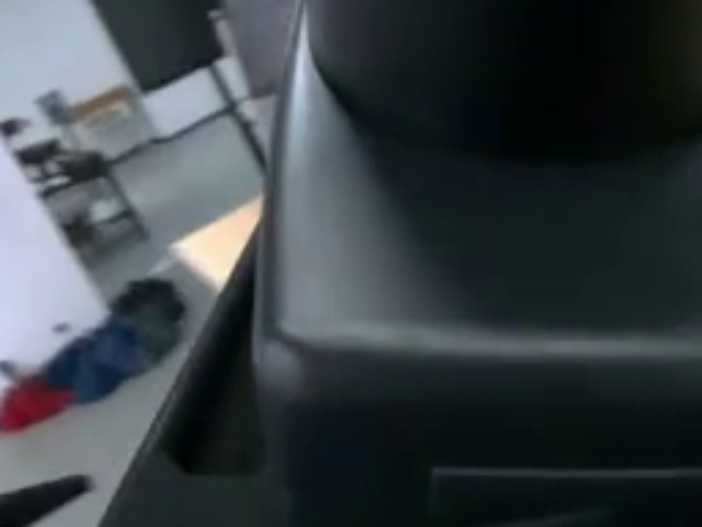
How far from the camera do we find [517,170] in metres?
0.06

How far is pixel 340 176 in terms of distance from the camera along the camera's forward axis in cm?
6.2

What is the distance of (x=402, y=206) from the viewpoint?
6.0cm

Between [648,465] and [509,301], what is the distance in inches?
0.55

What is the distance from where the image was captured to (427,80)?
0.06 m

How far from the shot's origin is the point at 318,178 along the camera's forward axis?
62 millimetres

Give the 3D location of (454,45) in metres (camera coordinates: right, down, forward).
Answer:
(0.007, -0.014, 0.058)

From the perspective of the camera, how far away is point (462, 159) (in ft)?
0.20

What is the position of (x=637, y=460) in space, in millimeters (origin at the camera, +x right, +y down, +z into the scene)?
(18, 13, 56)

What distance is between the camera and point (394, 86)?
0.06 meters

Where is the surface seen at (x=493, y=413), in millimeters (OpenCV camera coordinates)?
(9, 9, 54)

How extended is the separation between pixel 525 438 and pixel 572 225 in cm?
1.4

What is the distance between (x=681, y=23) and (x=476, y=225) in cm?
1.9

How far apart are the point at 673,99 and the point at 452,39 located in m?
0.02

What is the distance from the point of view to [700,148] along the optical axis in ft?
0.20

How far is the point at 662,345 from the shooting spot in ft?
0.17

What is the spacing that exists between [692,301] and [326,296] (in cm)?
2.3
